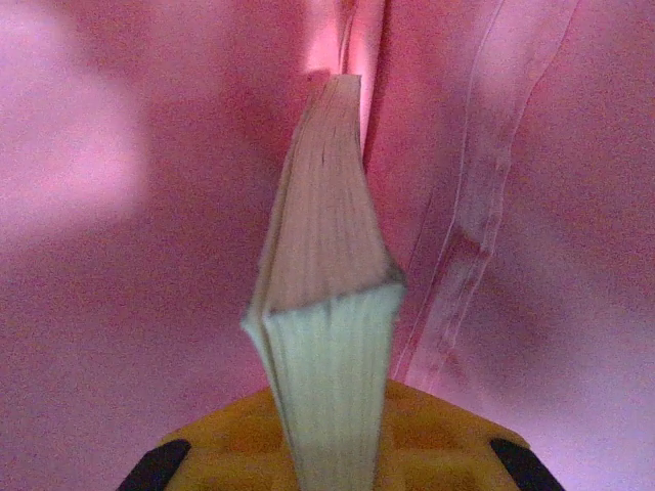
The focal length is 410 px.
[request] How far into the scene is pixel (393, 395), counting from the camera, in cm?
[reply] Maybe 7.8 centimetres.
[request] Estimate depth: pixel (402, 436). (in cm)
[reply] It's 7.0 centimetres away.
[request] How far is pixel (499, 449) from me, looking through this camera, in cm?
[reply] Pixel (499, 449) sits about 6.0 centimetres away.
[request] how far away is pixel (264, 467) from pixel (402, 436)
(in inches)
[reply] About 1.0 inches, straight-line.
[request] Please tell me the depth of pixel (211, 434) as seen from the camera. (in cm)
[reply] Close to 6.6 centimetres.
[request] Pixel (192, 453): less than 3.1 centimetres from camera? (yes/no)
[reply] no
